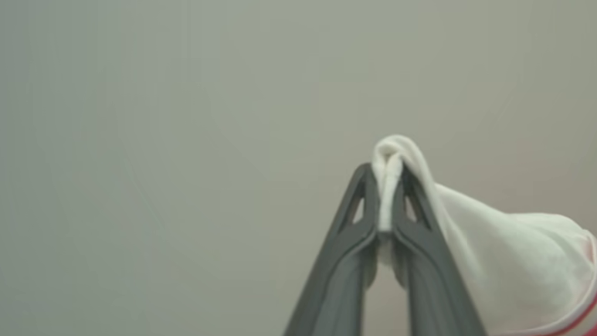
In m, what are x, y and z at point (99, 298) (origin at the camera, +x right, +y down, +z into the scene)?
(-0.166, 0.110, 0.354)

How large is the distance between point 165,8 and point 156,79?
5.4cm

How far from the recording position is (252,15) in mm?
301

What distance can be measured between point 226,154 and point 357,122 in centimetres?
11.8

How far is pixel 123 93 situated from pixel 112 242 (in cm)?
12.3

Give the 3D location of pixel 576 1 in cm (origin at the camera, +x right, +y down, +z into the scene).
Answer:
(29.5, -17.9, 34.5)

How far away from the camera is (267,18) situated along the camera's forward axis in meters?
0.302

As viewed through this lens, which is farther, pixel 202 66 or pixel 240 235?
pixel 240 235

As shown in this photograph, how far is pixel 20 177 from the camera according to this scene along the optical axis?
1.079 ft

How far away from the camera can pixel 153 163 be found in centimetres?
32.5

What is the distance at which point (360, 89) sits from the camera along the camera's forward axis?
0.345 m

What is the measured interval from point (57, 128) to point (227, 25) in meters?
0.153

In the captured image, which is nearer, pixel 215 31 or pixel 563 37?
pixel 215 31

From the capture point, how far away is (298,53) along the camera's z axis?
1.024 ft

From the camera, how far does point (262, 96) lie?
0.316 m

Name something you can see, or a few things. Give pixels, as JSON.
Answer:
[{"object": "white sleeve", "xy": [530, 263]}]

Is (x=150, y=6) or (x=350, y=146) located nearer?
(x=150, y=6)

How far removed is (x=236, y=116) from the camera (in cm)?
31.9
